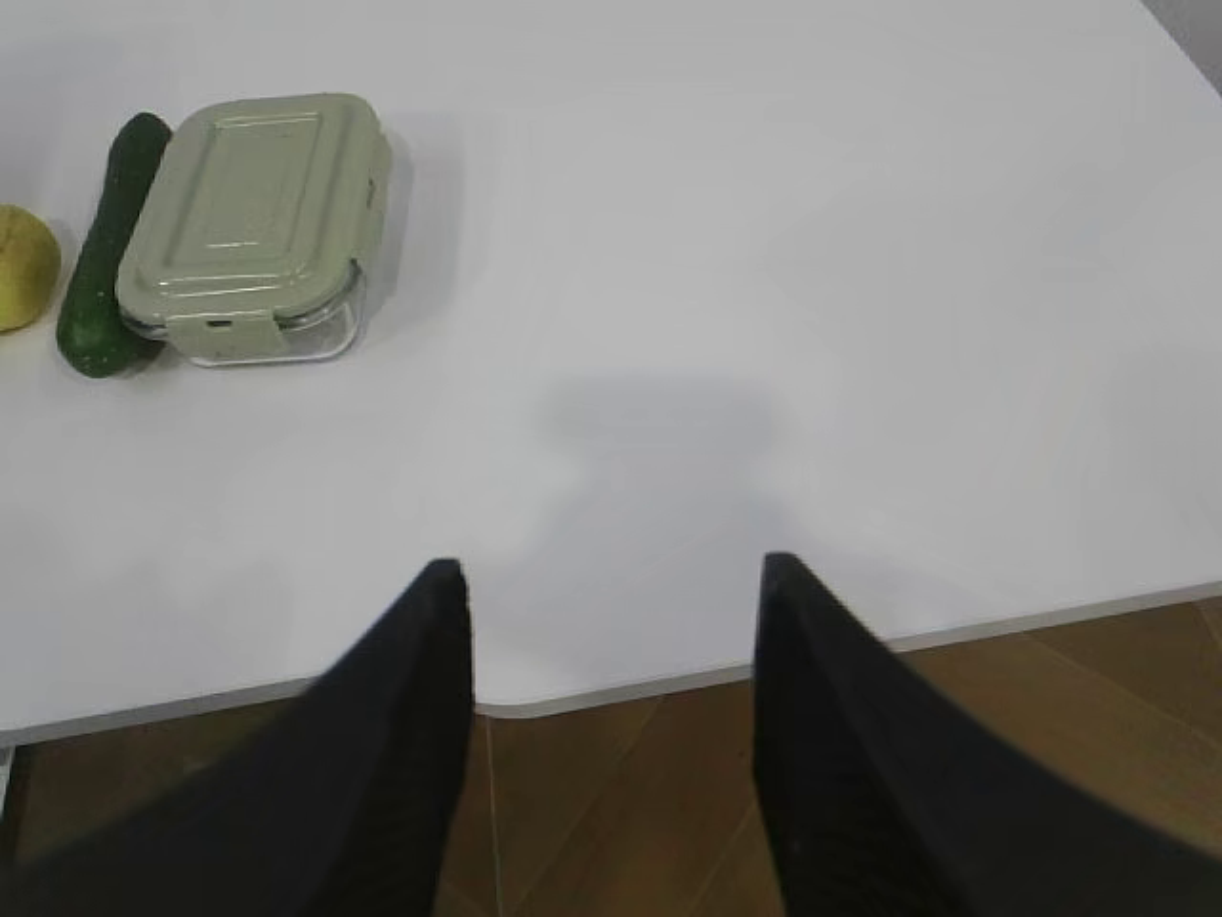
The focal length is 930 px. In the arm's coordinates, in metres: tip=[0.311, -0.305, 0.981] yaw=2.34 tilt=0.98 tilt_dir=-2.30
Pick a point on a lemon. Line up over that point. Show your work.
Lemon: pixel (21, 268)
Going straight down, the gripper lands at: (662, 856)
Error right in the picture ≈ -0.294 m
Error up in the picture ≈ 0.261 m
Picture right, in the arm's axes = (cos(yaw), sin(yaw)) = (cos(2.34), sin(2.34)) = (-0.696, 0.718)
Picture up, in the arm's axes = (-sin(yaw), cos(yaw)) = (-0.718, -0.696)
Move = error right × picture right + error up × picture up = -0.294 × (-0.696, 0.718) + 0.261 × (-0.718, -0.696) = (0.017, -0.393) m
New position = tip + move = (0.311, -0.305) + (0.017, -0.393) = (0.328, -0.698) m
Distance to move = √(0.017² + (-0.393)²) = 0.393 m
Lined up to begin with (within 0.02 m)? 0.393 ≥ 0.02, so no
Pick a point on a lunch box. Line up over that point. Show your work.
Lunch box: pixel (254, 218)
Going straight down, the gripper lands at: (662, 856)
Error right in the picture ≈ -0.165 m
Error up in the picture ≈ 0.252 m
Picture right, in the arm's axes = (cos(yaw), sin(yaw)) = (cos(2.34), sin(2.34)) = (-0.696, 0.718)
Picture up, in the arm's axes = (-sin(yaw), cos(yaw)) = (-0.718, -0.696)
Move = error right × picture right + error up × picture up = -0.165 × (-0.696, 0.718) + 0.252 × (-0.718, -0.696) = (-0.066, -0.294) m
New position = tip + move = (0.311, -0.305) + (-0.066, -0.294) = (0.245, -0.599) m
Distance to move = √((-0.066)² + (-0.294)²) = 0.301 m
Lined up to begin with (within 0.02 m)? 0.301 ≥ 0.02, so no
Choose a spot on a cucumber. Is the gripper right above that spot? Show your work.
Cucumber: pixel (113, 251)
Going straight down, the gripper lands at: (662, 856)
Error right in the picture ≈ -0.241 m
Error up in the picture ≈ 0.257 m
Picture right, in the arm's axes = (cos(yaw), sin(yaw)) = (cos(2.34), sin(2.34)) = (-0.696, 0.718)
Picture up, in the arm's axes = (-sin(yaw), cos(yaw)) = (-0.718, -0.696)
Move = error right × picture right + error up × picture up = -0.241 × (-0.696, 0.718) + 0.257 × (-0.718, -0.696) = (-0.017, -0.352) m
New position = tip + move = (0.311, -0.305) + (-0.017, -0.352) = (0.294, -0.657) m
Distance to move = √((-0.017)² + (-0.352)²) = 0.352 m
Lined up (within 0.02 m)? 0.352 ≥ 0.02, so no
